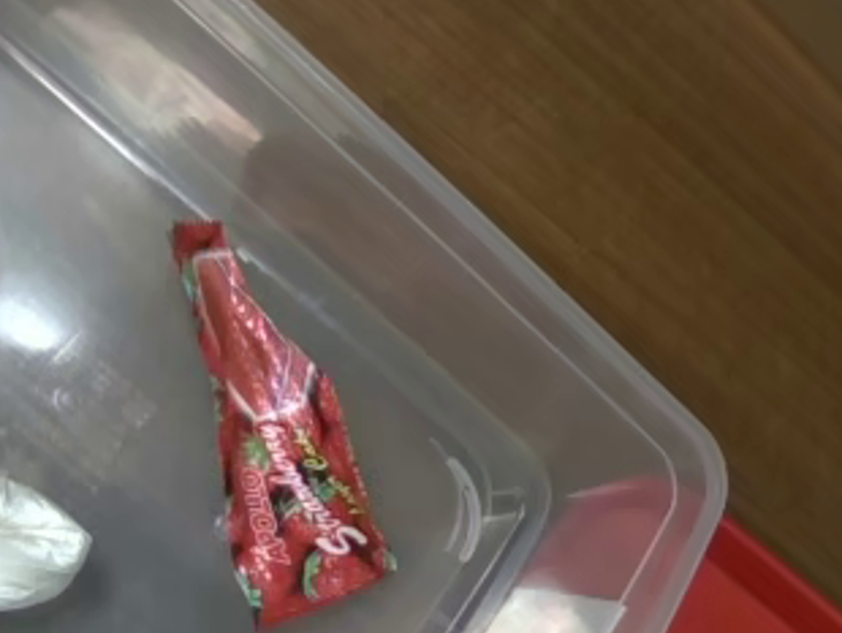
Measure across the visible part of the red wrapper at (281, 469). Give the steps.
Physical size ≈ 13.4 cm
Endpoints: (197, 224), (328, 604)
Apparent size = √((328 - 197)² + (604 - 224)²) = 402 px
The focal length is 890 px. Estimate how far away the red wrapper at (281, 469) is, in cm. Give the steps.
Depth = focal length × physical size / apparent size = 890 × 13.4 / 402 = 29.7 cm
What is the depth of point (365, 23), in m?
0.358
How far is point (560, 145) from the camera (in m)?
0.378
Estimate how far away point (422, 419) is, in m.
0.328
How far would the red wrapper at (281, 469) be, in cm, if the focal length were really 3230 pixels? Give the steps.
Depth = focal length × physical size / apparent size = 3230 × 13.4 / 402 = 107.7 cm
